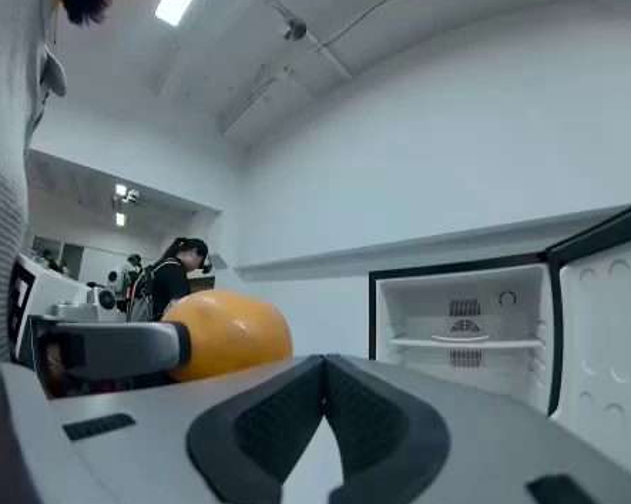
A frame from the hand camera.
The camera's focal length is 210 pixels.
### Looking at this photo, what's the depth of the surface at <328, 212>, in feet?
I'd estimate 5.1 feet.

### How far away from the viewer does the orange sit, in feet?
The camera is 0.3 feet from the orange.

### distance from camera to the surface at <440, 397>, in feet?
It's 0.2 feet away.

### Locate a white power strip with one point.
I'd need a view that shows the white power strip, and this one doesn't.

